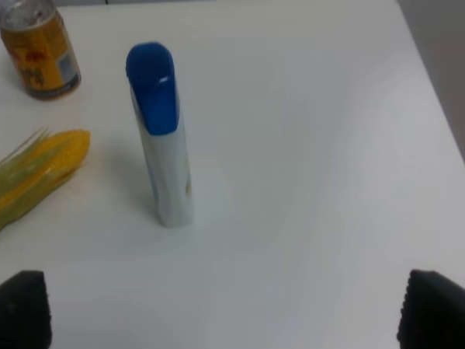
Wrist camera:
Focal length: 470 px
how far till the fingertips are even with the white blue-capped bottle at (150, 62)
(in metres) 0.225
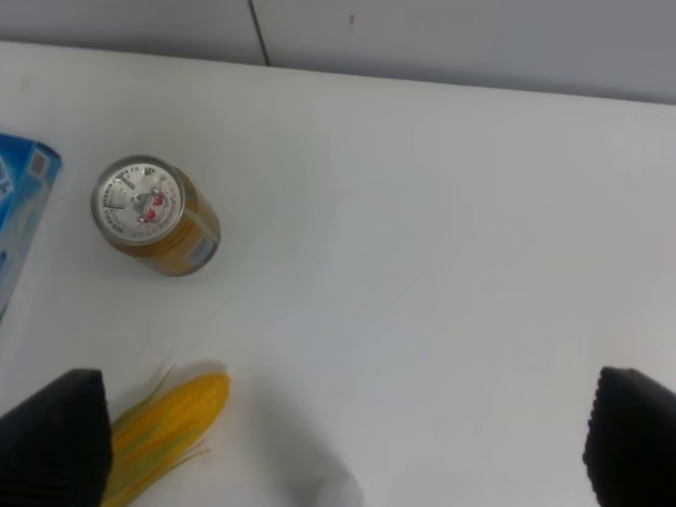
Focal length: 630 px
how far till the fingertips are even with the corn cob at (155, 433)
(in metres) 0.250
